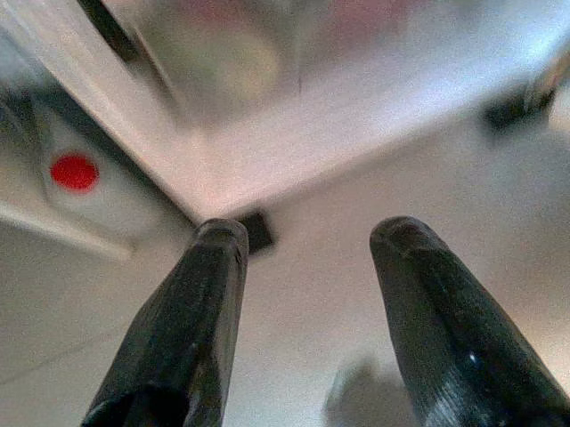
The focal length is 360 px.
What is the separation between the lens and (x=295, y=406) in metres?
0.519

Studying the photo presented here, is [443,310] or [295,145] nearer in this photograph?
[443,310]

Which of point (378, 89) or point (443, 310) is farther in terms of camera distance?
point (378, 89)

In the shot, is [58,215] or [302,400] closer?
[58,215]

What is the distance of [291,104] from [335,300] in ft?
1.004

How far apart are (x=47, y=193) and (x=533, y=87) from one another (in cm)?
72.9

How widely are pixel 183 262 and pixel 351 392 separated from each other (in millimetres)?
521

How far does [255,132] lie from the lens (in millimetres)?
538

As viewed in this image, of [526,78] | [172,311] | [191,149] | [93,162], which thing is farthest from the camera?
[526,78]

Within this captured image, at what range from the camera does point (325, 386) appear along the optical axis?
1.716 ft

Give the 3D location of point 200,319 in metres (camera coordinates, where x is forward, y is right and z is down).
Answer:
(0.060, -0.015, 0.018)

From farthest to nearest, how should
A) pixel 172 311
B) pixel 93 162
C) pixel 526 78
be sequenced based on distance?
1. pixel 526 78
2. pixel 93 162
3. pixel 172 311

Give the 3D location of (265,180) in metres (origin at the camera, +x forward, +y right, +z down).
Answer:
(0.521, -0.033, -0.048)

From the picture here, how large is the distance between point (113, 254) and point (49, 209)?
18.2 centimetres

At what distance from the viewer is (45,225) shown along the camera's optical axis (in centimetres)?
40.7

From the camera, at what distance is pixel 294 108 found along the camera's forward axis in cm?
54.4

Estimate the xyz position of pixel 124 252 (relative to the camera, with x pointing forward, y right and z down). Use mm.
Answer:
(570, -261, 61)

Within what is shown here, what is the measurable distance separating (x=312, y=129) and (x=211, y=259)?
485mm

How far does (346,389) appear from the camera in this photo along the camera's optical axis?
1.706 feet

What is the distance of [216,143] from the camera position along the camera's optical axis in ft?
1.758

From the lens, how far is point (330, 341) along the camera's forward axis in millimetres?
539

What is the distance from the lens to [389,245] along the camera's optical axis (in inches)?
3.30

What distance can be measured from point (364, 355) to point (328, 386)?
70 mm
